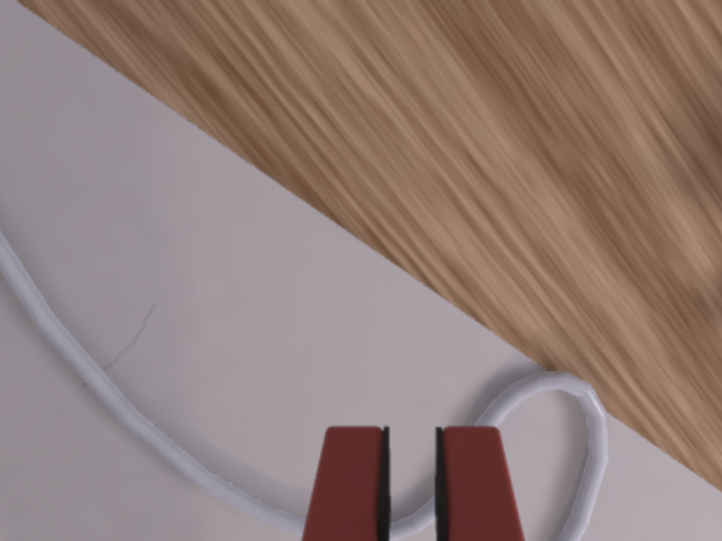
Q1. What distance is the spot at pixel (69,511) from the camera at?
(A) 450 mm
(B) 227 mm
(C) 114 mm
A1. B

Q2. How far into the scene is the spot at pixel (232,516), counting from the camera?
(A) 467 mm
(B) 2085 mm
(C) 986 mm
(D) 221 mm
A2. D

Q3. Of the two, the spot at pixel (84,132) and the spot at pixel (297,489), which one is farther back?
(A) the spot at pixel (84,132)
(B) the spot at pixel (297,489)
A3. B

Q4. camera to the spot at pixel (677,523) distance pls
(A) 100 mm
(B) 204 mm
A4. B

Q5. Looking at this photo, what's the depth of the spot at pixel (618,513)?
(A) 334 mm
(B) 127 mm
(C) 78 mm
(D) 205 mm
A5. D

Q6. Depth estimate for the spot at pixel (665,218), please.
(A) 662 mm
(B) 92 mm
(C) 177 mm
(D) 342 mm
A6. C

